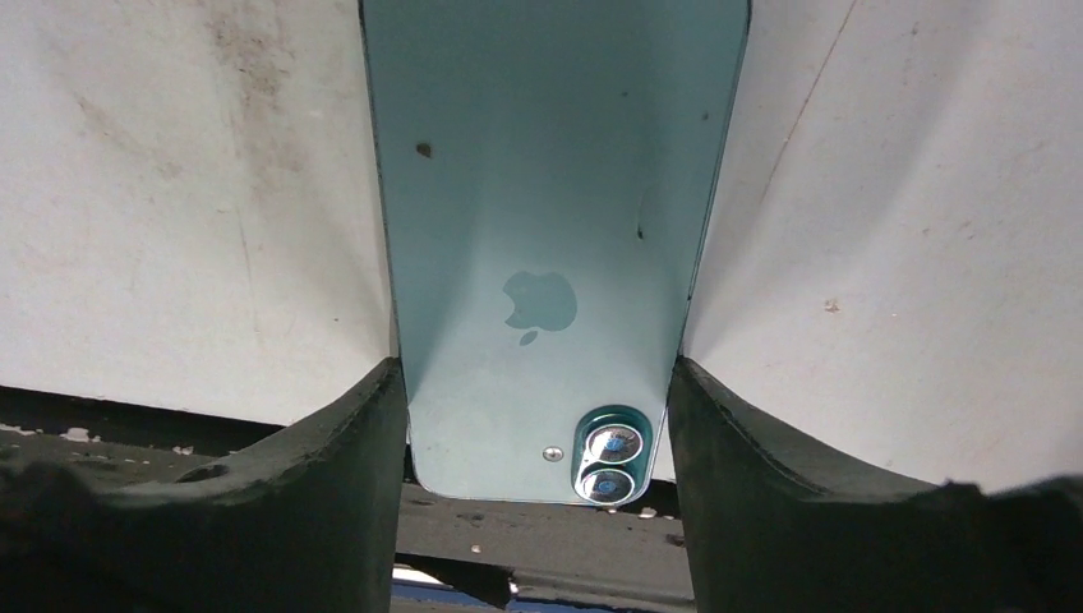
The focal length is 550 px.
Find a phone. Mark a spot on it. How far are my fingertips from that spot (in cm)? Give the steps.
Where the fingertips would meet: at (543, 373), depth ≈ 14.9 cm
Phone: at (554, 101), depth ≈ 11.0 cm
Forward = object depth - fingertip depth = 11.0 - 14.9 = -3.9 cm
Right of the fingertips ≈ 0.2 cm
Down from the fingertips ≈ -5.9 cm
Distance = √(forward² + right² + down²) = √((-3.9)² + 0.2² + (-5.9)²) = 7.1 cm
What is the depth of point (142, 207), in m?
0.13
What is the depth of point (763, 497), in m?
0.08
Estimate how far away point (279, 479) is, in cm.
7.3
